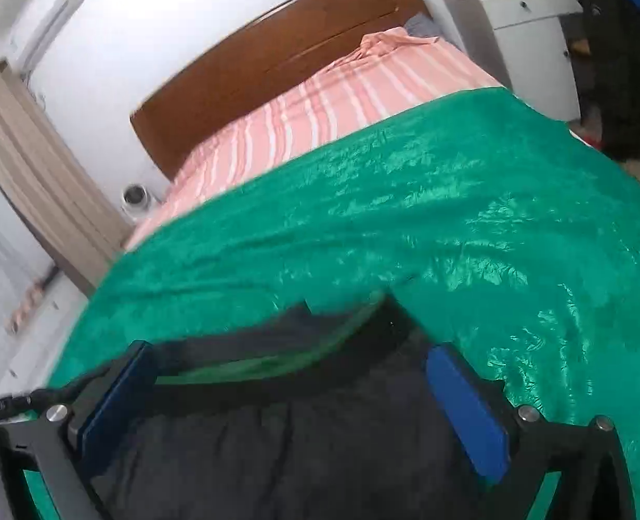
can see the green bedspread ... YES
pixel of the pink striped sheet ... x=339, y=102
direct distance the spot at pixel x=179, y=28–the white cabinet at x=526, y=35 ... 1.799 meters
